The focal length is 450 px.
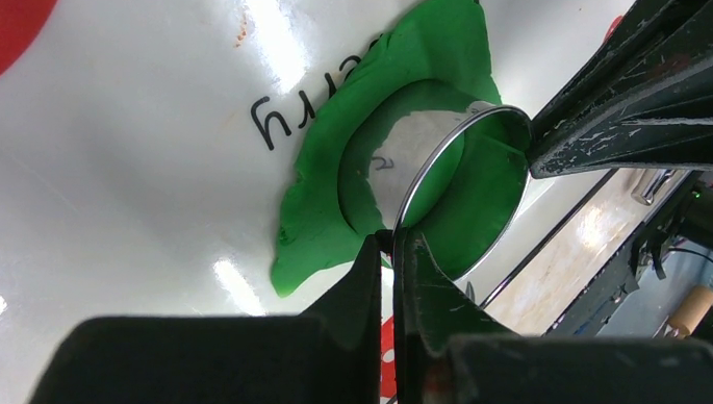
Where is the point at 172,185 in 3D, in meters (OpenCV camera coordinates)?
(-0.049, -0.004, 0.125)

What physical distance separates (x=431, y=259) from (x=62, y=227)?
0.300 ft

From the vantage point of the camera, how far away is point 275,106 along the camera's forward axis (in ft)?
0.434

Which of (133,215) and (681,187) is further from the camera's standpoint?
(681,187)

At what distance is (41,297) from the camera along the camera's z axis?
0.119 m

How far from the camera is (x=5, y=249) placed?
0.358 feet

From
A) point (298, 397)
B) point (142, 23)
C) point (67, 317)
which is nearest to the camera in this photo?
point (298, 397)

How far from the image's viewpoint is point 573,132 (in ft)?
0.458

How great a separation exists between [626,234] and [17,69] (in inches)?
18.53

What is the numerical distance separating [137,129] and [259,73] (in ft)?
0.111

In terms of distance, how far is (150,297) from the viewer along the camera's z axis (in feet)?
0.449

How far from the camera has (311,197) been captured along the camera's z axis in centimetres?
15.2

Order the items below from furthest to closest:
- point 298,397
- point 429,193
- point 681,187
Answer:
1. point 681,187
2. point 429,193
3. point 298,397

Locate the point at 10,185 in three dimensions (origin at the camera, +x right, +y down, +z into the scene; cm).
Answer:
(-7.5, -0.4, 10.4)

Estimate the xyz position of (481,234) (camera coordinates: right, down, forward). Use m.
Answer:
(0.050, 0.013, 0.175)

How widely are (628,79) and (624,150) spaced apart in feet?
0.113

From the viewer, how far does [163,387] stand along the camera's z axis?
3.2cm

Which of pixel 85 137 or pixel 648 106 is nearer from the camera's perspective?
pixel 85 137

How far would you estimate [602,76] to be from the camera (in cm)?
13.1

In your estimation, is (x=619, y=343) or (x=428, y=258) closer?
(x=619, y=343)

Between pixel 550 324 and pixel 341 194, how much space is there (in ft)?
1.035

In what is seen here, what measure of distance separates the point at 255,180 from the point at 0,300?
6.6 cm

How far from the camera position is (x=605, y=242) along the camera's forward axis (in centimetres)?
38.9
